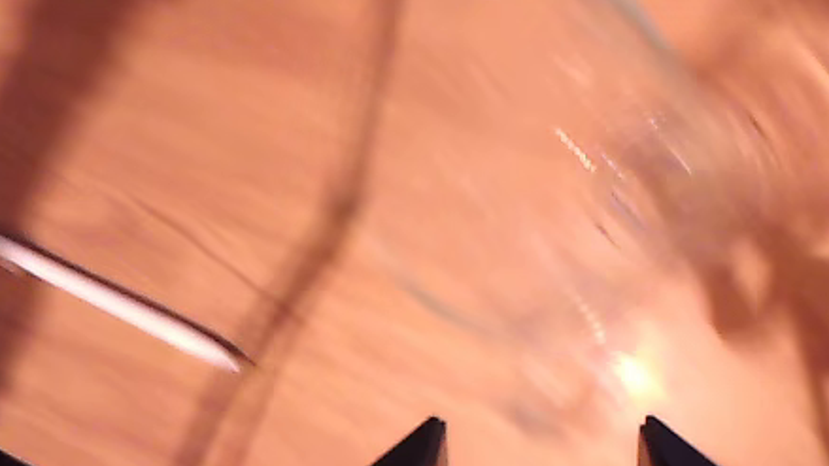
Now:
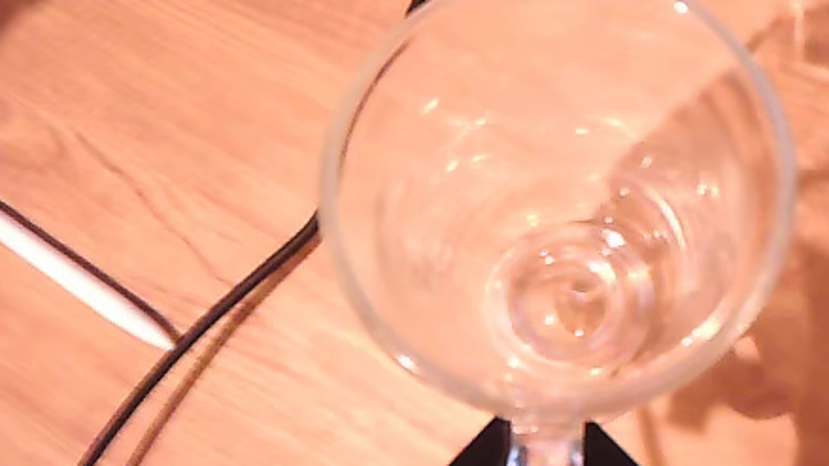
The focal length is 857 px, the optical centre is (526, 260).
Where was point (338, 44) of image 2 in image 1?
[329, 72]
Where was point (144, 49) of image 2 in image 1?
[177, 116]
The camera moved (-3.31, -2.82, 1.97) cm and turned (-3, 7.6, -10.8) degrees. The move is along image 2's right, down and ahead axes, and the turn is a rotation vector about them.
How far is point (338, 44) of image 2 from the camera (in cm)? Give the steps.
Same point in image 1: (329, 72)
Lens distortion: small
With the camera's turn undone = (329, 72) rotated by (3, -7.6, 10.8) degrees = (248, -30)
Disparity in x = 248 − 338 = -90 px
Pixels from centre = 248 − 526 = -278 px
Depth = (focal length × move right − pixels from centre × move ahead) ÷ disparity = (857 × (-3.31) − (-278) × 1.97) ÷ (-90) = (-2836.67 − (-547.66)) ÷ (-90) = -2289.01 ÷ (-90) = 25.4 cm
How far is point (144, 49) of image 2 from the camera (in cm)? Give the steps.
Same point in image 1: (177, 116)
Lens distortion: small
With the camera's turn undone = (177, 116) rotated by (3, -7.6, 10.8) degrees = (72, -21)
Disparity in x = 72 − 144 = -72 px
Pixels from centre = 72 − 526 = -454 px
Depth = (focal length × move right − pixels from centre × move ahead) ÷ disparity = (857 × (-3.31) − (-454) × 1.97) ÷ (-72) = (-2836.67 − (-894.38)) ÷ (-72) = -1942.29 ÷ (-72) = 27.0 cm
